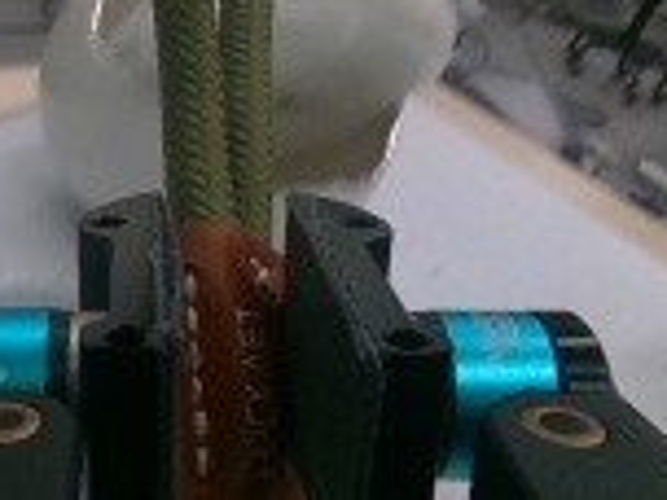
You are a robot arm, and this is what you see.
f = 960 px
I want the one farther from the camera, point [616, 182] or point [471, 111].
My answer is point [616, 182].
how far away is point [563, 344] from the camera in this shot
(in centimetres) Round it.
Somewhere near 9 cm.
Which one is deeper in the image, point [524, 326] or point [212, 32]?
I think point [212, 32].
